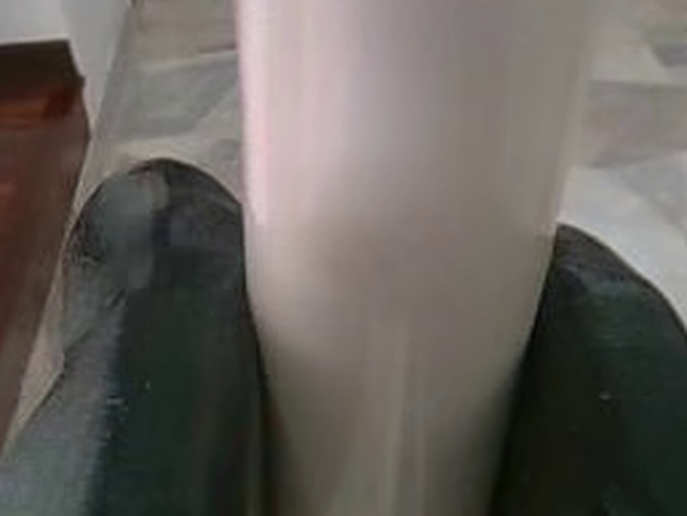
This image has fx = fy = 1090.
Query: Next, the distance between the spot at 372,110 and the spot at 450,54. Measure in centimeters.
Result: About 0.6 centimeters apart.
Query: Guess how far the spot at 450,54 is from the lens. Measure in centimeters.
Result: 5.9 centimeters or so.
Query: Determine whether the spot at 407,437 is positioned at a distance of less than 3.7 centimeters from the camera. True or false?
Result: false
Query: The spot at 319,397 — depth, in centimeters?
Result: About 7.6 centimeters from the camera.
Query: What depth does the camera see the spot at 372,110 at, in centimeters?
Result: Somewhere near 6.1 centimeters.
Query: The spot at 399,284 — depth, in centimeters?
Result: 6.8 centimeters or so.
